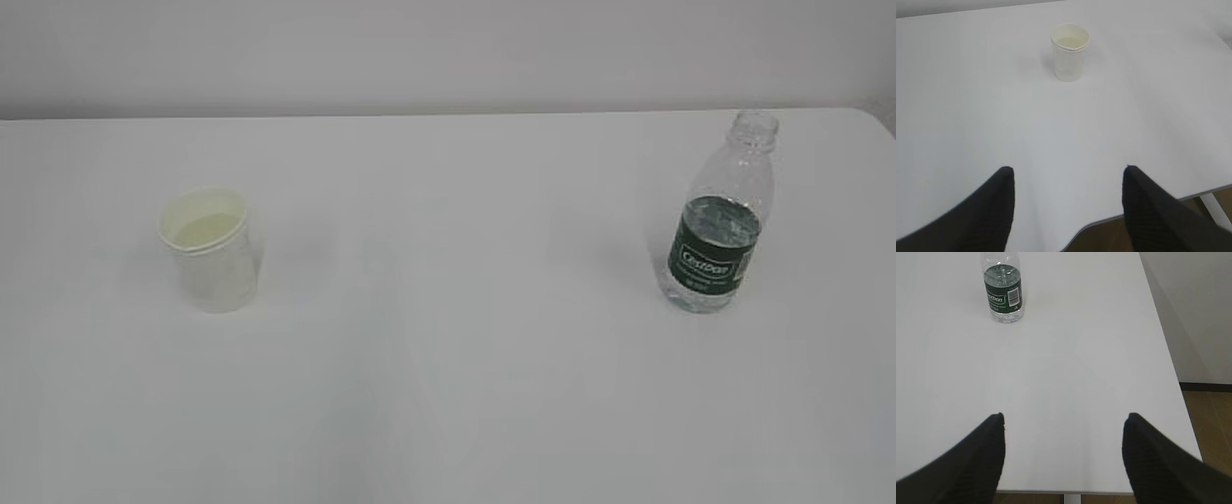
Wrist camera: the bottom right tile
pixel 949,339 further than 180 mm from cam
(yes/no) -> yes
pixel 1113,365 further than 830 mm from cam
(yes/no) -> no
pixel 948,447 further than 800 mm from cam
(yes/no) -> no
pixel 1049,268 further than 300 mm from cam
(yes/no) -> yes
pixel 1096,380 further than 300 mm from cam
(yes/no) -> yes
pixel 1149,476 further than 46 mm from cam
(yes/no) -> yes
